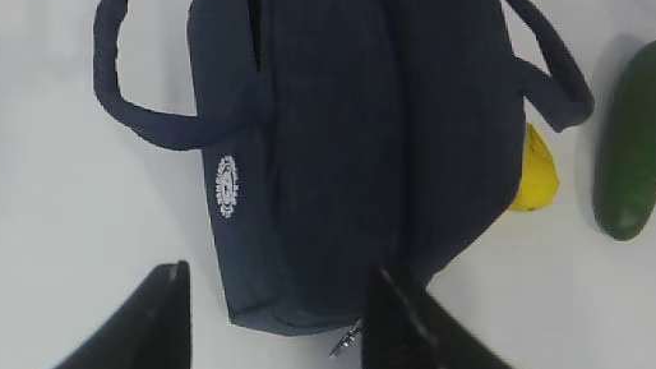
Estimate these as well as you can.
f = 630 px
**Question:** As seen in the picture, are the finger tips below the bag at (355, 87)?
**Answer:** yes

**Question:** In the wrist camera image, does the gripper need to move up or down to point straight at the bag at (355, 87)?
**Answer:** up

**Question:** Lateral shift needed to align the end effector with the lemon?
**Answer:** 16.9 cm right

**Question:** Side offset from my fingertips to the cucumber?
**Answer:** 25.6 cm right

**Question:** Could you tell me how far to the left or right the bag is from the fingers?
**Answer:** 2.9 cm right

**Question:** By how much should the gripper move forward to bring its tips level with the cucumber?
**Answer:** approx. 31.9 cm

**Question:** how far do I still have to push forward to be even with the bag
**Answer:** approx. 12.7 cm

